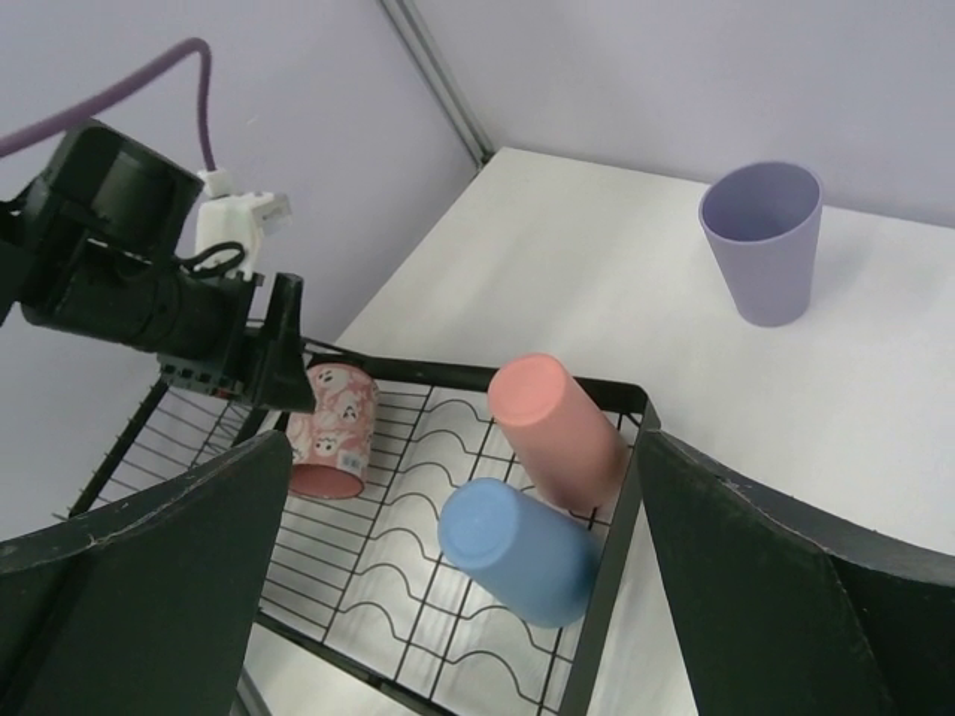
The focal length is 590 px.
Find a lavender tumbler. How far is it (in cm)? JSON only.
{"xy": [761, 215], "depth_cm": 49.1}
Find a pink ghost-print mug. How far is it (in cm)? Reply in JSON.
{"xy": [330, 439], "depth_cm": 55.4}
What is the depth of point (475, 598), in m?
0.49
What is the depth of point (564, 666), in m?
0.43
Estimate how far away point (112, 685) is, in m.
0.08
